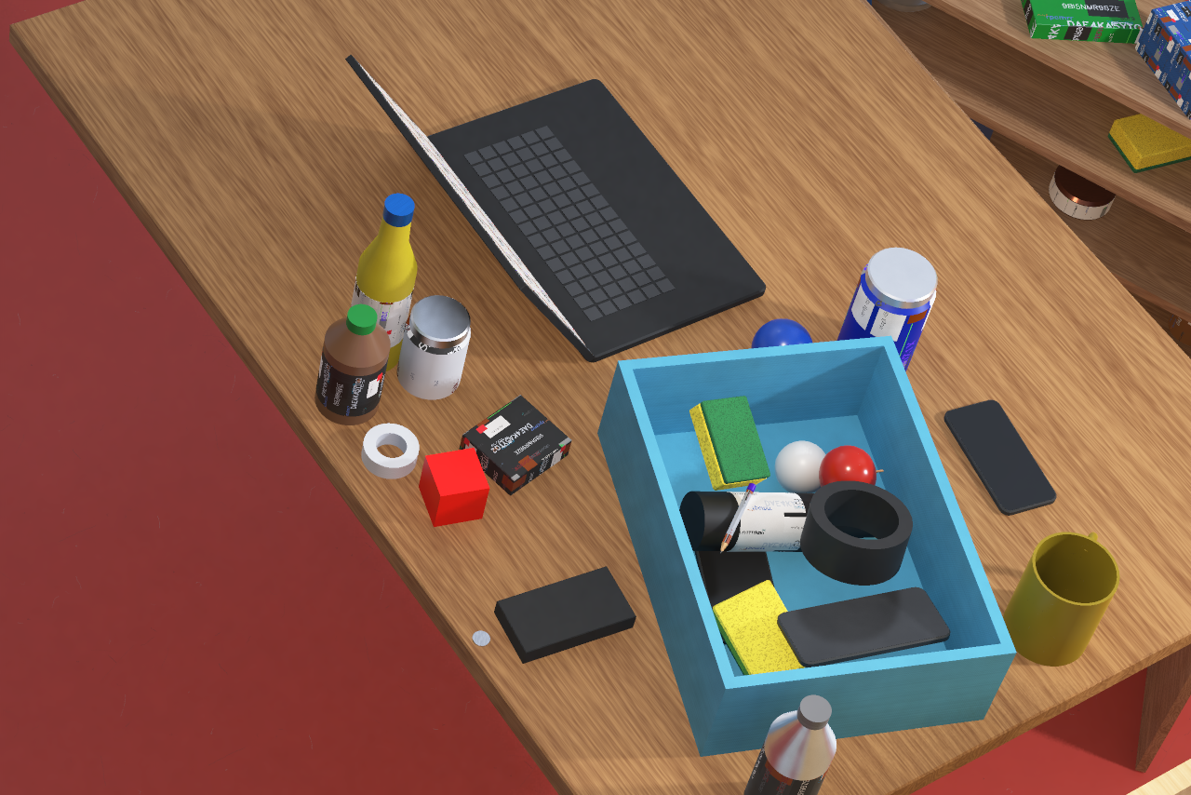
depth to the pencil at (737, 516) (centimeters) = 312
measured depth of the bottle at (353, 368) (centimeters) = 314
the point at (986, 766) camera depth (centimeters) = 406
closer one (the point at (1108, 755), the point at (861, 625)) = point at (861, 625)
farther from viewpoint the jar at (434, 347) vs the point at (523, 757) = point at (523, 757)
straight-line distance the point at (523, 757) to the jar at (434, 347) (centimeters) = 91
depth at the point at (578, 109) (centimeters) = 354
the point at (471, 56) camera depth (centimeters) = 358
